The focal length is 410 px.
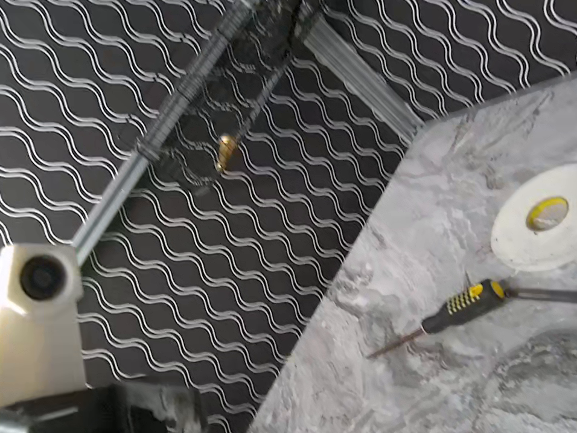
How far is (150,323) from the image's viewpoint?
2.196ft

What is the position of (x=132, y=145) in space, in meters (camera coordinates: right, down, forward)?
(-0.257, -0.106, 0.659)

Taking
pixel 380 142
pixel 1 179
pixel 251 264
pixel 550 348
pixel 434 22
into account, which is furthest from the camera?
pixel 380 142

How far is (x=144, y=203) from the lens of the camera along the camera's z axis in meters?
0.671

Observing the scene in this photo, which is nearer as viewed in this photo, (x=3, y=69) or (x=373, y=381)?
(x=373, y=381)

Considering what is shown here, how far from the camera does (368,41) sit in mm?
768

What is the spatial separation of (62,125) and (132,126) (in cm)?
10.3

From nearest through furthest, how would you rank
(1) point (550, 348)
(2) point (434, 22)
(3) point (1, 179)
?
(1) point (550, 348) < (3) point (1, 179) < (2) point (434, 22)

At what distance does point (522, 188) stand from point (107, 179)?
582mm

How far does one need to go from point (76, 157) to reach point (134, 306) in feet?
0.790

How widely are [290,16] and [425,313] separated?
457 millimetres

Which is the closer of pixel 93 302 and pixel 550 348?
pixel 550 348

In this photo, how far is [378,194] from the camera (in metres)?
0.852

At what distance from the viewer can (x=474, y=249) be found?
501 millimetres

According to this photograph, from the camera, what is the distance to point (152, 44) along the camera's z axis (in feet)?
2.231

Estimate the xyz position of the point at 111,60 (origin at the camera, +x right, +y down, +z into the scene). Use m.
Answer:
(-0.285, -0.232, 0.654)

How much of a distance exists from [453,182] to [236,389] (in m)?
0.496

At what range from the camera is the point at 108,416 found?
177mm

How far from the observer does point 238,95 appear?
0.742m

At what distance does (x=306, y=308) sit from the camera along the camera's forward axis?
30.81 inches

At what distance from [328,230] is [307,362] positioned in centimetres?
25.7

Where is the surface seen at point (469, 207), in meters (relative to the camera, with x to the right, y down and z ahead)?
(0.238, -0.009, 0.553)

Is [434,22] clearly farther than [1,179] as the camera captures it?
Yes
